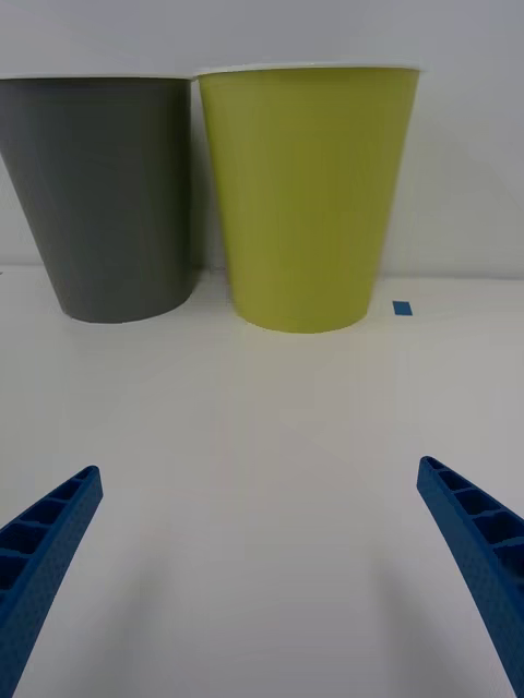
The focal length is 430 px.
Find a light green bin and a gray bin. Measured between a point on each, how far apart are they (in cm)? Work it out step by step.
Light green bin: pixel (307, 197), depth ≈ 35.9 cm
Gray bin: pixel (104, 197), depth ≈ 38.9 cm
Offset across the image ≈ 18.2 cm
Depth offset = 38.9 - 35.9 = 3.0 cm
Straight-line distance = √(offset across the image² + depth offset²) = √(18.2² + 3.0²) = 18.4 cm
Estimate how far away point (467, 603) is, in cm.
20.1
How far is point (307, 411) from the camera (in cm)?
32.8
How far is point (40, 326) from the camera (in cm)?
45.9
